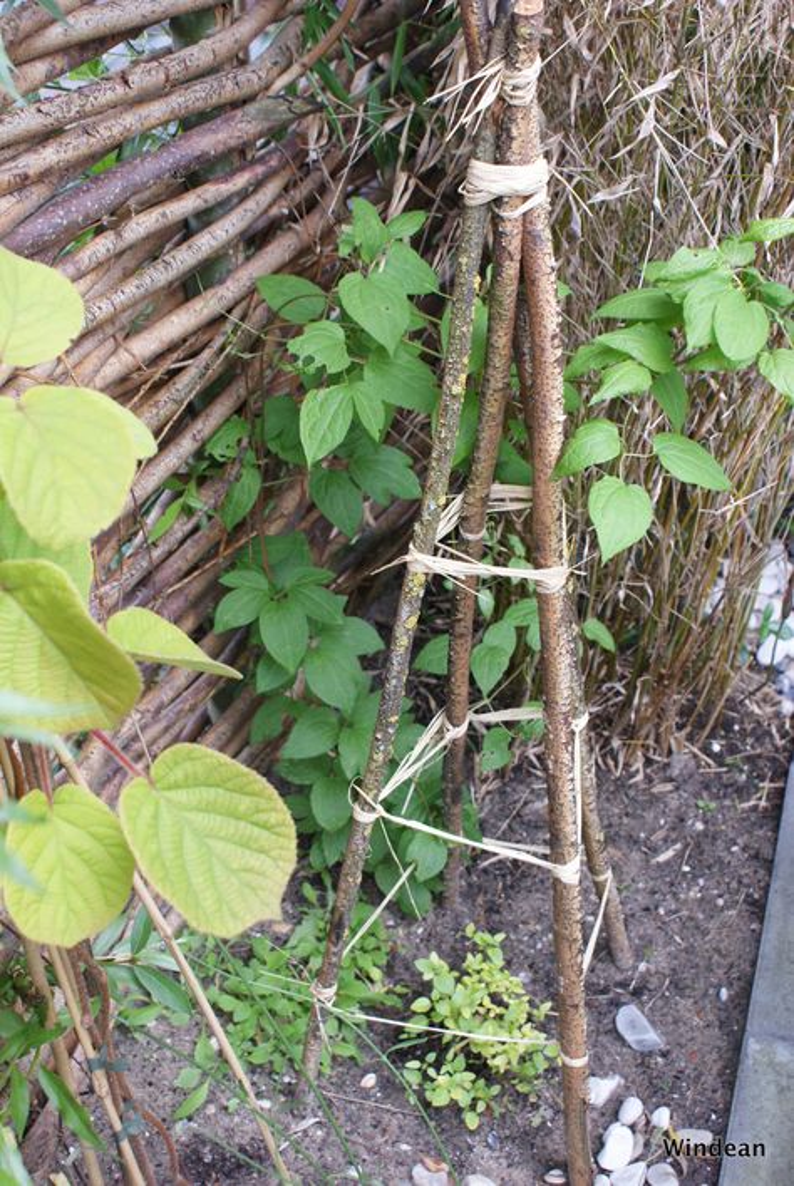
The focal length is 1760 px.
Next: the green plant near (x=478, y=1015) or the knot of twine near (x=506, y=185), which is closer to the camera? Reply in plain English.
In this photo, of the green plant near (x=478, y=1015) and the knot of twine near (x=506, y=185), the one closer to the camera is the knot of twine.
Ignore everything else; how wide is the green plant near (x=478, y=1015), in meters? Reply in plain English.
The green plant near (x=478, y=1015) is approximately 0.173 m in width.
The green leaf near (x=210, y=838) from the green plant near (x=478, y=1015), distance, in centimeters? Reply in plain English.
As the crow flies, the green leaf near (x=210, y=838) to the green plant near (x=478, y=1015) is 94.7 cm.
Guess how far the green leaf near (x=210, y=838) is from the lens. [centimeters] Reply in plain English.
From the viewpoint of this photo, the green leaf near (x=210, y=838) is 126.8 cm away.
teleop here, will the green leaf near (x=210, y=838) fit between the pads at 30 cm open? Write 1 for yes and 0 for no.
1
